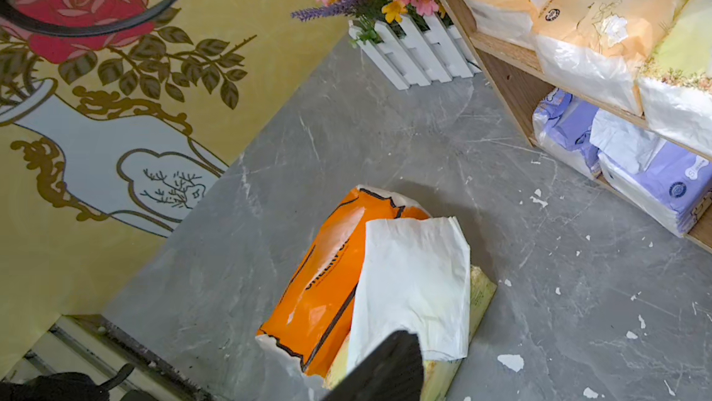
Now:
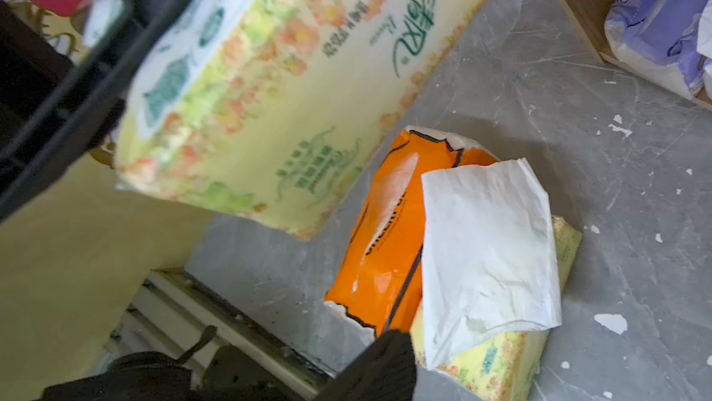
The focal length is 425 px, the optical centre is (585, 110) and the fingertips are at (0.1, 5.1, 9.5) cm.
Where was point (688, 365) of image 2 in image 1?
[568, 396]
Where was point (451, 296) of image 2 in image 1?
[376, 326]
